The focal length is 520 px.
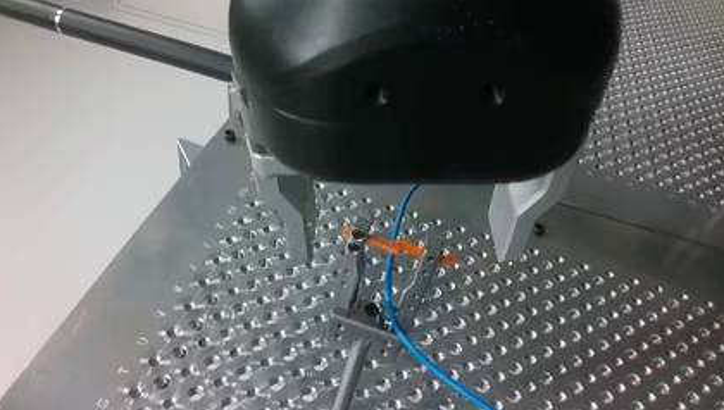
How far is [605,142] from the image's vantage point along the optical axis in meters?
0.542

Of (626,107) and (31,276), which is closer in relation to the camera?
(626,107)

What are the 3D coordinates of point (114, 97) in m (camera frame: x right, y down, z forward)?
(-0.742, -0.323, 1.598)

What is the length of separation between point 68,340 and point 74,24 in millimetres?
430

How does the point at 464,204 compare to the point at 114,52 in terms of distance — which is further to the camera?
the point at 114,52

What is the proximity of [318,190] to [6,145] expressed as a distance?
1.341 m

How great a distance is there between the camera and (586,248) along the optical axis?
426 mm

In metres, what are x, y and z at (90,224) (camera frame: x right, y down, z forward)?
(-0.654, 0.048, 1.275)

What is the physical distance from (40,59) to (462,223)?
1.717m

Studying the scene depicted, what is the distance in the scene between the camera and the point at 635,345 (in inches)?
14.32

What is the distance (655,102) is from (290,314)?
51.7cm

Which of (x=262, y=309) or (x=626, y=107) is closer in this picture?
(x=262, y=309)

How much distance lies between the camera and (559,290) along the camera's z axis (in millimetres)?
389

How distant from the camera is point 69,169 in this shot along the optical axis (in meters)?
1.378

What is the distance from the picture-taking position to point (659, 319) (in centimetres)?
38.3

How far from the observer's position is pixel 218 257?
362 mm

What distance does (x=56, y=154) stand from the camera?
1.407 meters

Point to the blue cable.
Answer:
(390, 283)
